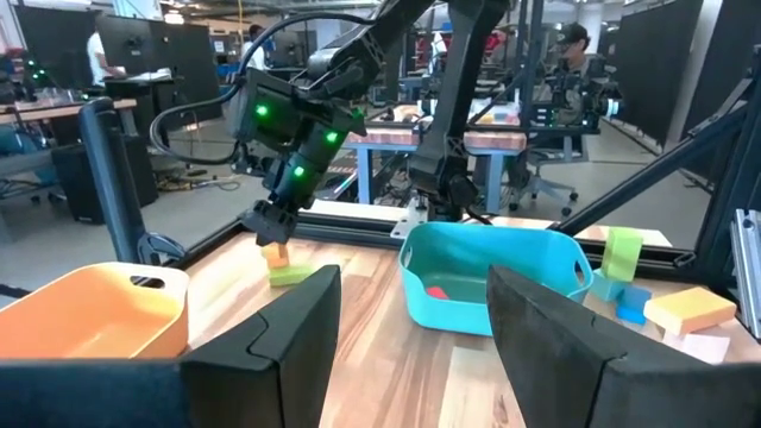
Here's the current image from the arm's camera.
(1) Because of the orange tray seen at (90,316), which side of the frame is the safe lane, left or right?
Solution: Right.
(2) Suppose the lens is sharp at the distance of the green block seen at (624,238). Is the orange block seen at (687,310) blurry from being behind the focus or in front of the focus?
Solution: In front of the focus.
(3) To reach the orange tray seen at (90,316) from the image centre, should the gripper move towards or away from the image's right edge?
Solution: Away from.
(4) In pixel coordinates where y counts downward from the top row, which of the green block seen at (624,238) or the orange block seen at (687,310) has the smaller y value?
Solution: The green block.
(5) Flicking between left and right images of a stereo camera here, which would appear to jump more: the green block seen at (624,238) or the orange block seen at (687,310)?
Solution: The orange block.
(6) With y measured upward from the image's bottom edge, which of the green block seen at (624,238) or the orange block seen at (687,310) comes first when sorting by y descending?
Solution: The green block.
